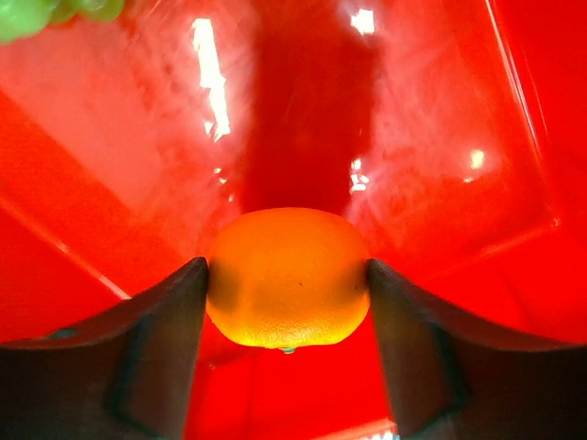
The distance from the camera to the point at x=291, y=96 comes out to 16.0cm.
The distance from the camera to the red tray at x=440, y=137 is 16.7cm.
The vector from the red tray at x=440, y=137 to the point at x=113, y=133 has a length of 15.7cm.
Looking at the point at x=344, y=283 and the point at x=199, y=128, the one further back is the point at x=199, y=128.
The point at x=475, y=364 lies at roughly 6.2cm from the camera.
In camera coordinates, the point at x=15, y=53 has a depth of 15.4cm.
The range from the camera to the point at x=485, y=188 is 18.1cm.
